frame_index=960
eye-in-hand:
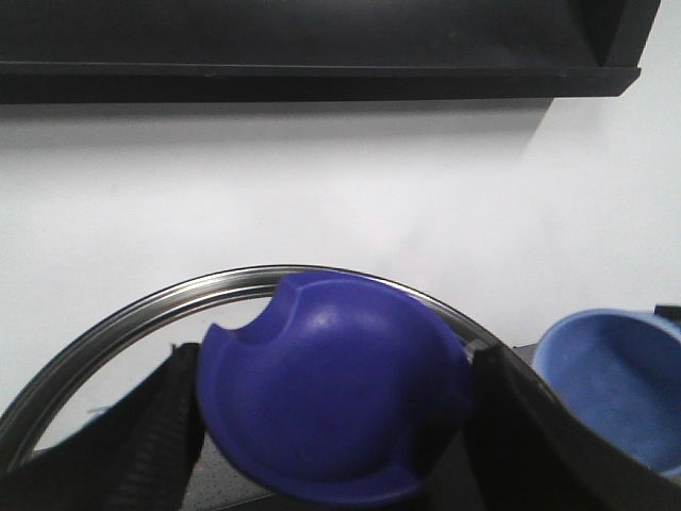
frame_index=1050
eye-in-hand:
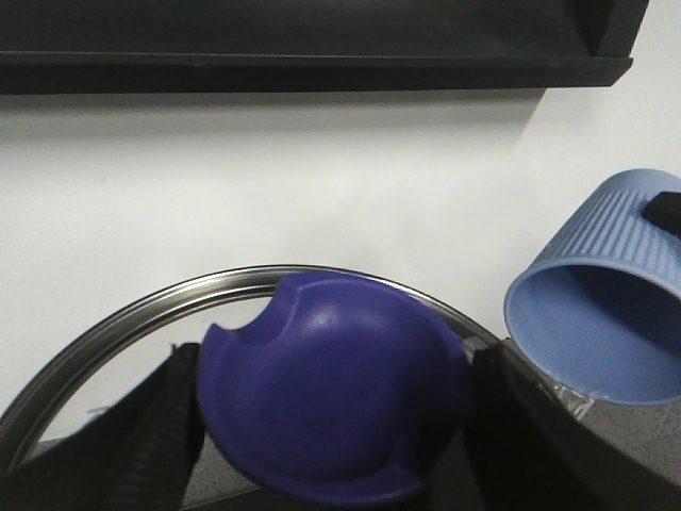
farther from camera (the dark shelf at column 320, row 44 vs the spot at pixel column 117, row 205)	the spot at pixel column 117, row 205
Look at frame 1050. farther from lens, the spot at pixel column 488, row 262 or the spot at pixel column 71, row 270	the spot at pixel column 488, row 262
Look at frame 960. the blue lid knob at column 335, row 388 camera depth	0.11 m
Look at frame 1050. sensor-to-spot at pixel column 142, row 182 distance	0.37 m
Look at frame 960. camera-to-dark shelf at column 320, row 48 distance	0.32 m
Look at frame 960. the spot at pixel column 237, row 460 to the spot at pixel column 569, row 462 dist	0.06 m
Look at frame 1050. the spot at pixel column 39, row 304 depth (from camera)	0.38 m
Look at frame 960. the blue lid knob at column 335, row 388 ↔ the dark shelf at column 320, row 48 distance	0.25 m
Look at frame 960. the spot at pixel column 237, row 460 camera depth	0.09 m
